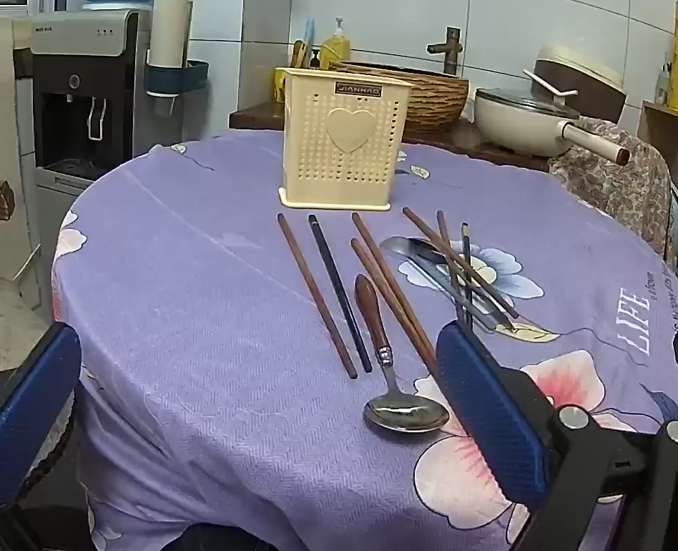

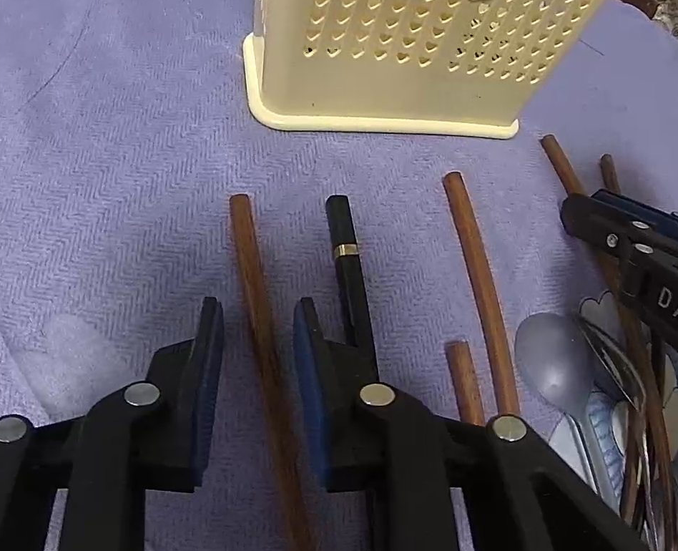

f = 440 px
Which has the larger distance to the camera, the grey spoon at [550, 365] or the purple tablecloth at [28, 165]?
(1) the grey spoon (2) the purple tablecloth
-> (1) the grey spoon
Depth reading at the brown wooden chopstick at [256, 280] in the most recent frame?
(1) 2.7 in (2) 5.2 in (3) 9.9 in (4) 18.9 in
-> (2) 5.2 in
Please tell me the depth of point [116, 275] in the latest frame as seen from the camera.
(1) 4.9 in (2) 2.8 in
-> (1) 4.9 in
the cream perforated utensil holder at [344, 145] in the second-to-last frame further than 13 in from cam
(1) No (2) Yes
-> (2) Yes
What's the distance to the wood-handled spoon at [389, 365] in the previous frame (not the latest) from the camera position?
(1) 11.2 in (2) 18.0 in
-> (1) 11.2 in
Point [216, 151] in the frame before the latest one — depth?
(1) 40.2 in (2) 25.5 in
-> (2) 25.5 in
